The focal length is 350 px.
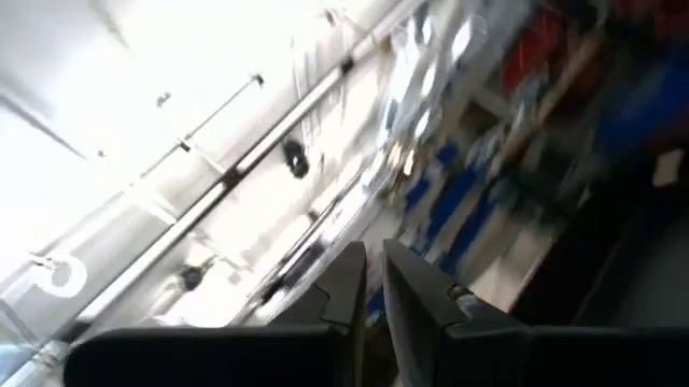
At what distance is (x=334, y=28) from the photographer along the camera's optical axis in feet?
11.952

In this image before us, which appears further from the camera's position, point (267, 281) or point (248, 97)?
point (267, 281)

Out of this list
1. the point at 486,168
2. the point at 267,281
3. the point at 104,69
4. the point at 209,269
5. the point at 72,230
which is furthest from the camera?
the point at 267,281

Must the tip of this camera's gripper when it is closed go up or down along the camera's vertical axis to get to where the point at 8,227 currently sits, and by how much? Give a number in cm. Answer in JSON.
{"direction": "down", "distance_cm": 17.2}

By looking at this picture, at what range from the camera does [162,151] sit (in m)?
2.799

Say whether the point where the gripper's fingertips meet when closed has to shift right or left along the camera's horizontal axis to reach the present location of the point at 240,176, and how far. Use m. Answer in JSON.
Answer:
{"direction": "left", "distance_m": 0.715}

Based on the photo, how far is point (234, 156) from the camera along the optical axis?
354.5cm

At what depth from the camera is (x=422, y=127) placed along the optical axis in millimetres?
5216

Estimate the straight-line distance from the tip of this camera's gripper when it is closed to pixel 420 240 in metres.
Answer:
5.037

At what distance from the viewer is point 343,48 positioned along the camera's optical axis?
3976 millimetres

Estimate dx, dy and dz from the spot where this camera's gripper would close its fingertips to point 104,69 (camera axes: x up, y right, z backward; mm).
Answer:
(800, -1490, -1999)

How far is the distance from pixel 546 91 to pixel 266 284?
397.1 cm

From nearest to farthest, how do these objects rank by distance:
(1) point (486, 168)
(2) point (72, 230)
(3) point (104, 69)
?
(3) point (104, 69) → (2) point (72, 230) → (1) point (486, 168)

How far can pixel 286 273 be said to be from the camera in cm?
488.2

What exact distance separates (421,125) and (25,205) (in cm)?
452.2

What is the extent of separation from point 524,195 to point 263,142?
2499mm

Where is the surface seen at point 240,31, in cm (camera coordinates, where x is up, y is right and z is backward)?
(131.6, -84.5, -275.6)

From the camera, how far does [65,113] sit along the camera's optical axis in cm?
206.5

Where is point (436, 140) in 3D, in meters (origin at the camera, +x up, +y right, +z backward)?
(0.836, 1.331, -5.157)

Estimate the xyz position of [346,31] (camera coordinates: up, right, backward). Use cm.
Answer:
(181.9, -0.6, -382.0)

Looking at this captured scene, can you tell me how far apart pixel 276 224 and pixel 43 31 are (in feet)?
11.372

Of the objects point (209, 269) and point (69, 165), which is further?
point (209, 269)

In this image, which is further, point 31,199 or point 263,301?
point 263,301

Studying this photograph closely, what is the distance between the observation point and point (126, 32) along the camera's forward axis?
2.090m

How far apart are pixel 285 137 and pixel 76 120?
1.290 meters

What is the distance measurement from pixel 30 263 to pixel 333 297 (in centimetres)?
316.6

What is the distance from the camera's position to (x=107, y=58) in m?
2.089
